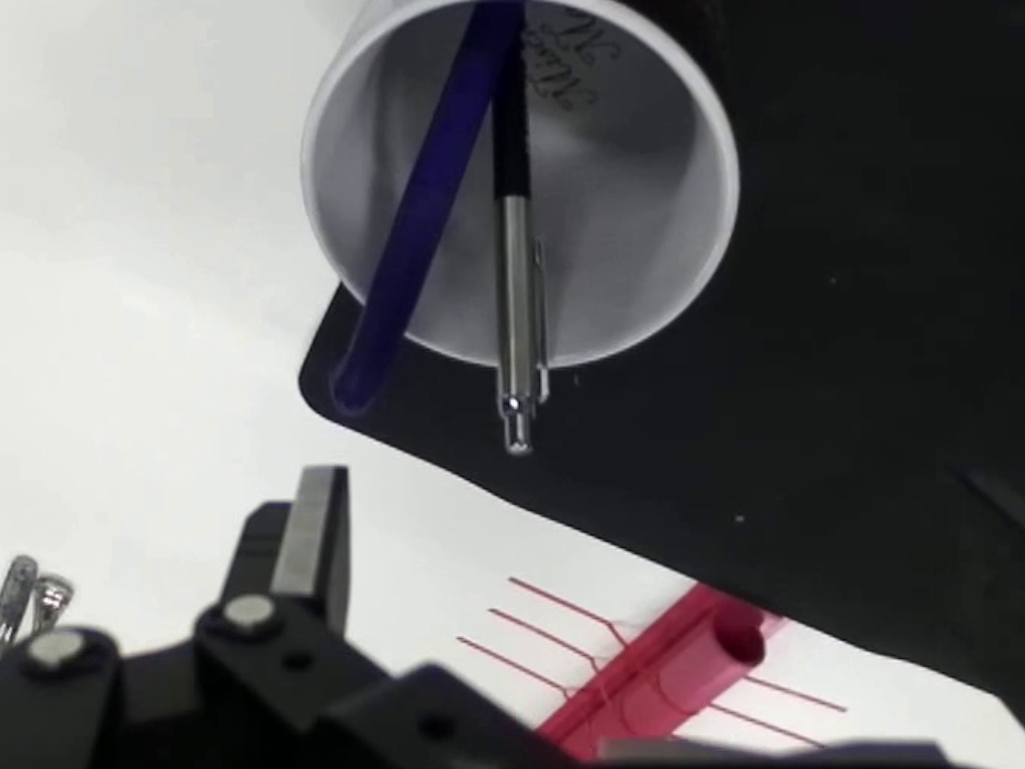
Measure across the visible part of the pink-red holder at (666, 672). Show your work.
Actual span ≈ 3.9 cm
Edge pixels: (632, 640), (693, 715)
Span in the image = sqrt((693 - 632)^2 + (715 - 640)^2) = 97 px
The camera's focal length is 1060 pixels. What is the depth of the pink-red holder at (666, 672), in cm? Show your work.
Depth = focal length * actual span / span in the image = 1060 * 3.9 / 97 = 42.6 cm
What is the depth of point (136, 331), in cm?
39.3
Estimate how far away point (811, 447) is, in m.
0.372
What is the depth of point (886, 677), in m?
0.453
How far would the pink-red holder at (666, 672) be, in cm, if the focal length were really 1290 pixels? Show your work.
Depth = focal length * actual span / span in the image = 1290 * 3.9 / 97 = 51.9 cm
